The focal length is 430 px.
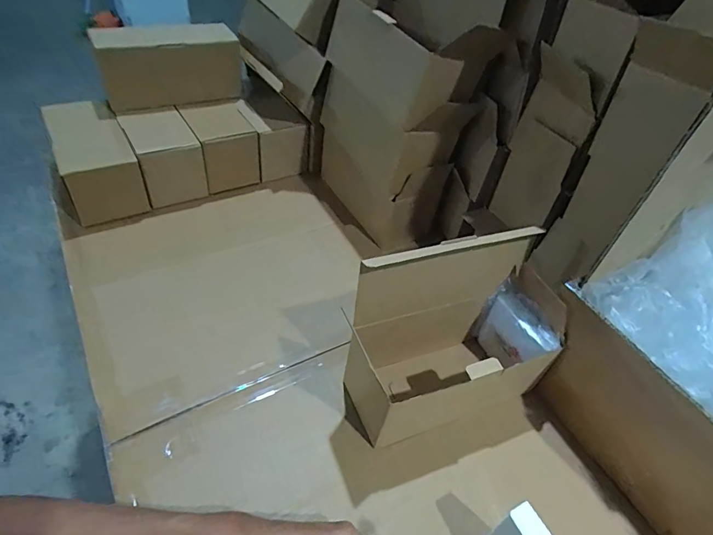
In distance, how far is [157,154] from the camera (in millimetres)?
636

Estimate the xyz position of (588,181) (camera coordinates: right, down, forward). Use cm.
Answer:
(26.2, -9.7, 49.0)

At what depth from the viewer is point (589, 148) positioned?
46.8cm

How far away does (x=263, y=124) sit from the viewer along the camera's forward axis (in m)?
0.711

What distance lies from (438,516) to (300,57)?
0.632 meters

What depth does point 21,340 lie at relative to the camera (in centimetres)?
128.3

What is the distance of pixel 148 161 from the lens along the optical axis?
0.633m

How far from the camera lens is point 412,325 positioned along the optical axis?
494 millimetres

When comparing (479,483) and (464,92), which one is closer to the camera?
(479,483)

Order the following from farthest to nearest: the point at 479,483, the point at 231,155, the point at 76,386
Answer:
the point at 76,386 → the point at 231,155 → the point at 479,483

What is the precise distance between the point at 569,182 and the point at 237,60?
57.8 cm

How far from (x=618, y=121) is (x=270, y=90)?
23.87 inches

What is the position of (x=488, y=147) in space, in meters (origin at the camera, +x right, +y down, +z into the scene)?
(0.179, -0.162, 0.587)

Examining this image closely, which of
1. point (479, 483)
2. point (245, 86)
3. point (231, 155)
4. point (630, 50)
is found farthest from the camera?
point (245, 86)

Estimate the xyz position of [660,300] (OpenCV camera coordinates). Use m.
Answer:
(0.286, 0.031, 0.409)

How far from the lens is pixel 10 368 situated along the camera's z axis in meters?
1.226

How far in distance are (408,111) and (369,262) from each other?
0.220 meters

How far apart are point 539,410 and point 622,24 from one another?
41.1 centimetres

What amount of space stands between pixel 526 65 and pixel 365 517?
0.524 metres

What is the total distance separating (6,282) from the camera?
4.674 feet

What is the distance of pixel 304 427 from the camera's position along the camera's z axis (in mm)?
466

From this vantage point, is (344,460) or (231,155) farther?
(231,155)

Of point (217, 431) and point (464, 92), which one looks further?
point (464, 92)
